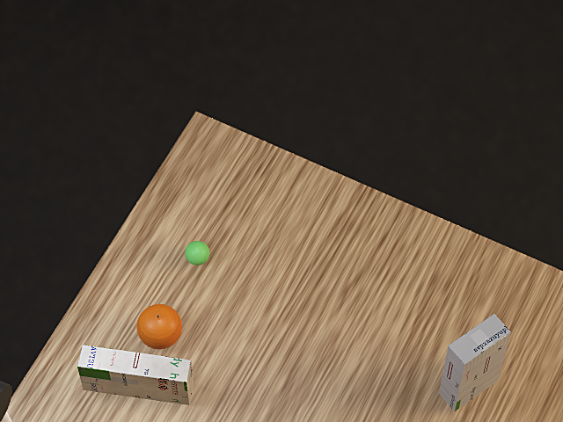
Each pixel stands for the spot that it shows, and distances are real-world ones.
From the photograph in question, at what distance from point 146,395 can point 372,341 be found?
36.5cm

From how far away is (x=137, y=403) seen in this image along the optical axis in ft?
8.62

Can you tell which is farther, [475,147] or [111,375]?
[475,147]

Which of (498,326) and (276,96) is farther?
(276,96)

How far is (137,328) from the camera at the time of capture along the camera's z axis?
2.65 metres

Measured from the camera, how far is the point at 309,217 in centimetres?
279.3

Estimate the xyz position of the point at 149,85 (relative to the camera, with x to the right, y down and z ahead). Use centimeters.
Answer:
(-31.0, -29.4, 398.4)

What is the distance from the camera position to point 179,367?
2563 mm

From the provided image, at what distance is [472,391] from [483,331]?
0.474 ft

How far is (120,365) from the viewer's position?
8.415 feet

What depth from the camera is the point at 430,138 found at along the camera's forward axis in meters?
3.91

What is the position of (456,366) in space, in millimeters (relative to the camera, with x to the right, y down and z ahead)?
(258, 228, 2502)

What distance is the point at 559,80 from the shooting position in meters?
3.99

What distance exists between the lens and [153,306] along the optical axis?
2647 millimetres

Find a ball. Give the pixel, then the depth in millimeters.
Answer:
[197,252], 2718 millimeters

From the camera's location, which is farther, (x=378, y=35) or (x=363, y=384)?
(x=378, y=35)

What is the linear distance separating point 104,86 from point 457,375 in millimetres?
1698

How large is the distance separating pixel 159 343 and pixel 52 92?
146.8cm
